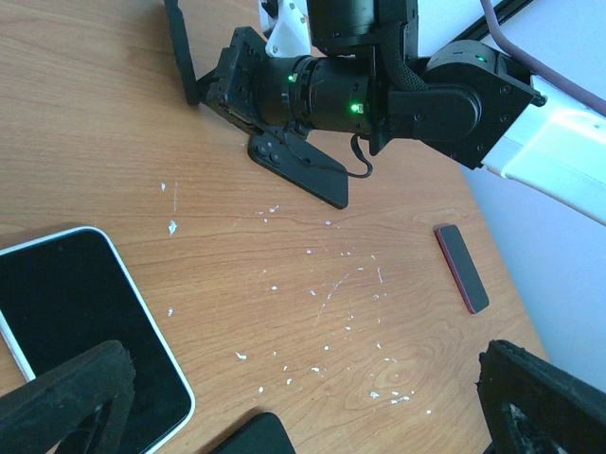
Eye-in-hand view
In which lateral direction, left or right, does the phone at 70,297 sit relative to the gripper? left
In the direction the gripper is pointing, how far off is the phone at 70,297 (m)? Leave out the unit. 0.118
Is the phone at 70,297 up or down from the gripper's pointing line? down
